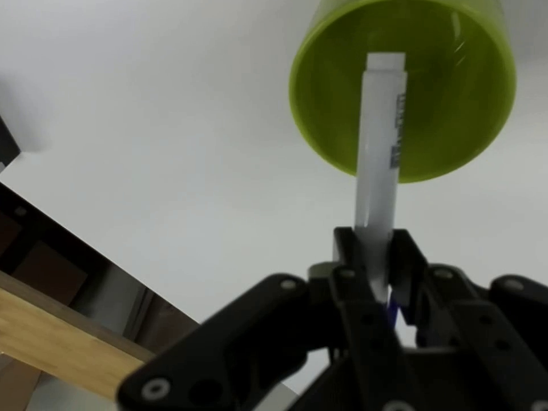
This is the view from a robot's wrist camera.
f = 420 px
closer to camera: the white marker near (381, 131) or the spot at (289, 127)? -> Should be the white marker near (381, 131).
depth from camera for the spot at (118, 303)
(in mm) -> That's 1783 mm.
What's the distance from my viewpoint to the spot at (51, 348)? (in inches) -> Depth: 45.6 in.
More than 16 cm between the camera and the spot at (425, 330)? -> No.
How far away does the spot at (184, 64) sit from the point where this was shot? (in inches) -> Close to 11.6 in.
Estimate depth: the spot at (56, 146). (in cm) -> Roughly 40.0 cm.
